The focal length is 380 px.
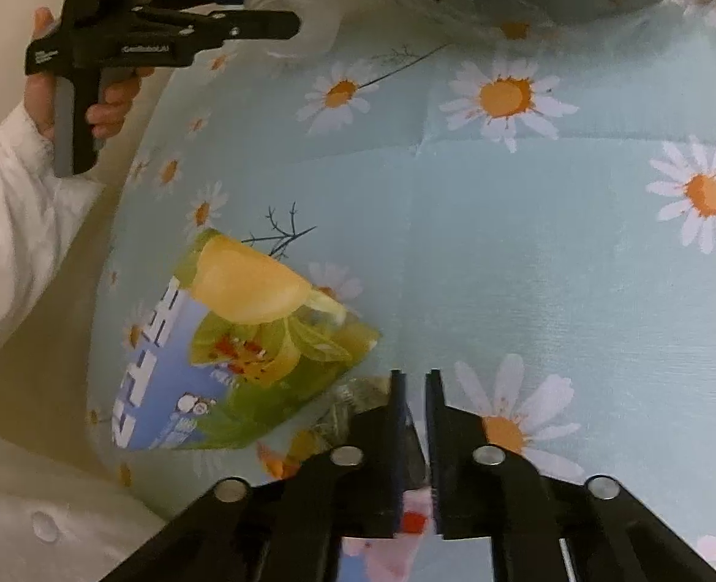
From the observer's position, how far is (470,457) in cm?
7.8

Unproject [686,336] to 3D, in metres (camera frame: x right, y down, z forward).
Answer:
(0.117, 0.017, 0.097)

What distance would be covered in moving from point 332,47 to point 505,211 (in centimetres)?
18.5

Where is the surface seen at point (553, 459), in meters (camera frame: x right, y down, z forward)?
(0.071, 0.063, 0.116)

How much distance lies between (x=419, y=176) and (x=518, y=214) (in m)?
0.05

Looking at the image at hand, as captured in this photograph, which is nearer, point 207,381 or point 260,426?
point 207,381

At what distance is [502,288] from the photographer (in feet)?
0.46

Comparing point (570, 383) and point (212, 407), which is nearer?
point (570, 383)

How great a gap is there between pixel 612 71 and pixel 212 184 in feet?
0.89

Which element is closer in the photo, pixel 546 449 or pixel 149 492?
pixel 546 449

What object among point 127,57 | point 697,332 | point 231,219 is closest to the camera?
point 697,332

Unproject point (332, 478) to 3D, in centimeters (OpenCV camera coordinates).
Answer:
(-0.6, 3.9, 7.3)

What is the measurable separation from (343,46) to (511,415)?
0.25 metres

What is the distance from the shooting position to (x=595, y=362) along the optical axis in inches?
4.53

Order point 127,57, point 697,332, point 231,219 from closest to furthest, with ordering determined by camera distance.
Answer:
point 697,332, point 127,57, point 231,219

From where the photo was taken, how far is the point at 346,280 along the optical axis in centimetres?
18.1

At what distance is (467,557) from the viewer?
123 millimetres

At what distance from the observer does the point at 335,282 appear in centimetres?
18.4

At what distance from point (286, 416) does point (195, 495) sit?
4.88 inches

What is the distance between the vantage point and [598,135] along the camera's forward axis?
0.13 meters

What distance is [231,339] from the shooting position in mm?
132

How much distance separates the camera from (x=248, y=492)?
0.07 meters

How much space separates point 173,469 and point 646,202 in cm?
32.8
